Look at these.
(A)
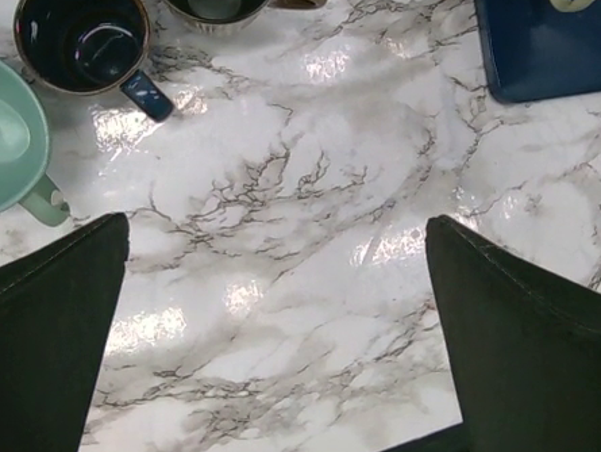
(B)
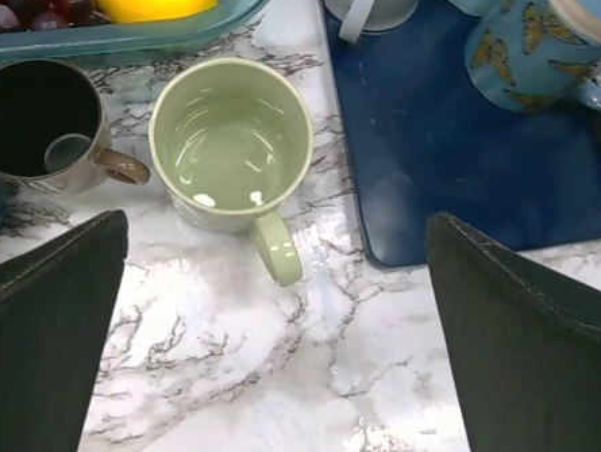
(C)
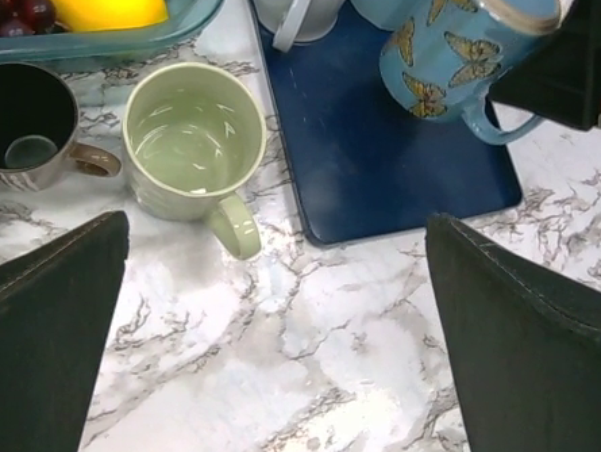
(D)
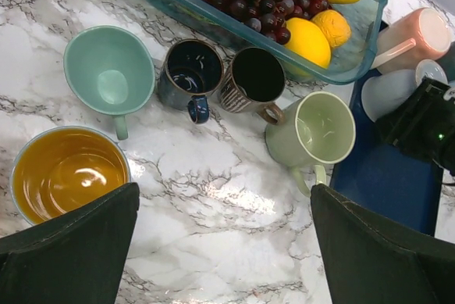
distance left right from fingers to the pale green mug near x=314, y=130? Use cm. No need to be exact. The lateral offset of the pale green mug near x=314, y=130 from the gripper fingertips is 12 cm to the right.
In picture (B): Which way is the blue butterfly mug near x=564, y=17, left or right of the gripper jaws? In the photo, the blue butterfly mug near x=564, y=17 is found to the right of the gripper.
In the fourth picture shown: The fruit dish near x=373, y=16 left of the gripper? No.
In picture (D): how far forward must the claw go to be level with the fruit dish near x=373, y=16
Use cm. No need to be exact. Only counting the approach direction, the fruit dish near x=373, y=16 is forward of the fingertip plane by 36 cm.
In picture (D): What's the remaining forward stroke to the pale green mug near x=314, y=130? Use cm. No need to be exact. Moving straight along its axis, the tool tip reaches the level of the pale green mug near x=314, y=130 after 23 cm.
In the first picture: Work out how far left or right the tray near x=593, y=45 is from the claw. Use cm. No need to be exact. To line the gripper up with the tray near x=593, y=45, it needs to move 23 cm to the right.
